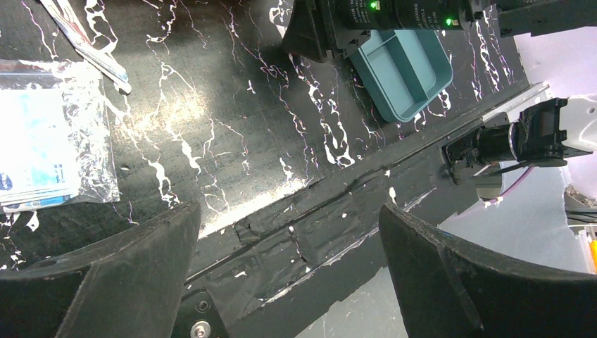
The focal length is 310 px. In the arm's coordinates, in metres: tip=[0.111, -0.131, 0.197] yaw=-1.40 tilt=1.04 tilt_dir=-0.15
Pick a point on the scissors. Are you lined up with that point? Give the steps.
Scissors: at (104, 63)
Going straight down, the gripper lands at: (203, 201)
Offset right in the picture ≈ -0.095 m
Offset up in the picture ≈ 0.127 m
Picture right, in the arm's axes = (cos(yaw), sin(yaw)) = (cos(-1.40), sin(-1.40)) = (0.170, -0.985)
Picture up, in the arm's axes = (-sin(yaw), cos(yaw)) = (0.985, 0.170)
Move = offset right · picture right + offset up · picture up = -0.095 · (0.170, -0.985) + 0.127 · (0.985, 0.170) = (0.109, 0.115) m
Goal = tip + move = (0.111, -0.131) + (0.109, 0.115) = (0.220, -0.016) m
Length of the move = √(0.109² + 0.115²) = 0.158 m
Lined up (within 0.02 m)? 0.158 ≥ 0.02, so no
